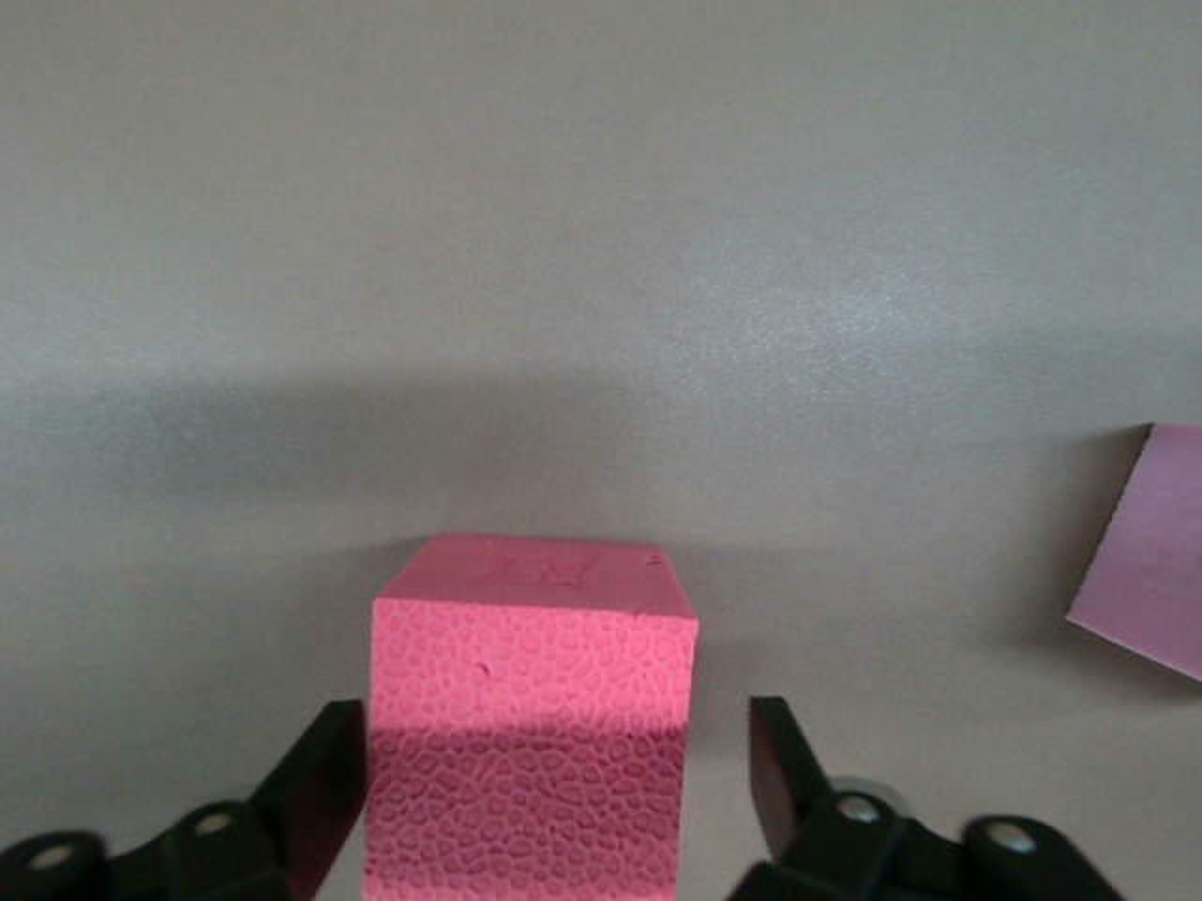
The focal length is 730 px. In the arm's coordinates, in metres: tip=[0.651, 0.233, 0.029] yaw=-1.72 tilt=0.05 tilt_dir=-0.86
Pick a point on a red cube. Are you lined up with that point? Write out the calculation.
Red cube: pixel (534, 641)
Spot straight below the gripper: (557, 717)
Offset right in the picture: about -0.003 m
Offset up in the picture: about 0.028 m
Picture right, in the arm's axes = (cos(yaw), sin(yaw)) = (cos(-1.72), sin(-1.72)) = (-0.149, -0.989)
Picture up, in the arm's axes = (-sin(yaw), cos(yaw)) = (0.989, -0.149)
Move = offset right * picture right + offset up * picture up = -0.003 * (-0.149, -0.989) + 0.028 * (0.989, -0.149) = (0.028, -0.001) m
Target = tip + move = (0.651, 0.233) + (0.028, -0.001) = (0.679, 0.232) m
Distance to move = sqrt(0.028^2 + (-0.001)^2) = 0.028 m
Lined up (within 0.02 m)? 0.028 >= 0.02, so no
